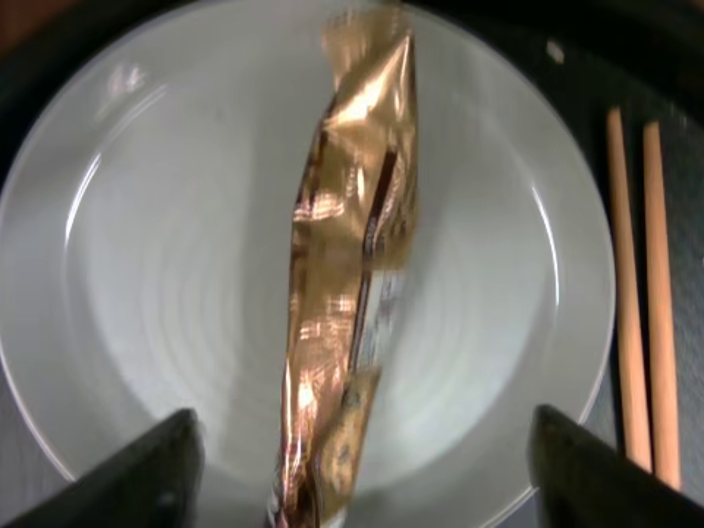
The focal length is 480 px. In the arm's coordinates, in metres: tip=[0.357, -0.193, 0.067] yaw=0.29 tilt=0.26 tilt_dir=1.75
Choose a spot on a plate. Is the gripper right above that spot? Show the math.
Plate: at (141, 257)
Where the gripper would land: (362, 368)
Offset right in the picture ≈ -0.073 m
Offset up in the picture ≈ 0.023 m
Picture right, in the arm's axes = (cos(yaw), sin(yaw)) = (cos(0.29), sin(0.29)) = (0.958, 0.286)
Picture up, in the arm's axes = (-sin(yaw), cos(yaw)) = (-0.286, 0.958)
Move = offset right × picture right + offset up × picture up = -0.073 × (0.958, 0.286) + 0.023 × (-0.286, 0.958) = (-0.077, 0.001) m
New position = tip + move = (0.357, -0.193) + (-0.077, 0.001) = (0.280, -0.192) m
Distance to move = √((-0.077)² + 0.001²) = 0.077 m
Lined up (within 0.02 m)? 0.077 ≥ 0.02, so no
